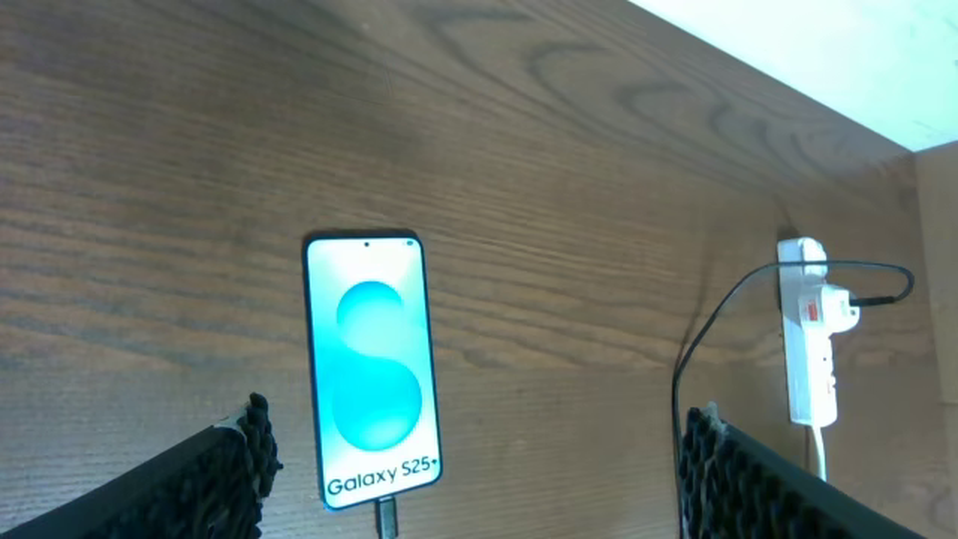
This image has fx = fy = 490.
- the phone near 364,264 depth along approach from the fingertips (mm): 199
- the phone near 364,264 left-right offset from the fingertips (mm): left by 72
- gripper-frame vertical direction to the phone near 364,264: down
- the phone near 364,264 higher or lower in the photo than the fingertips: higher
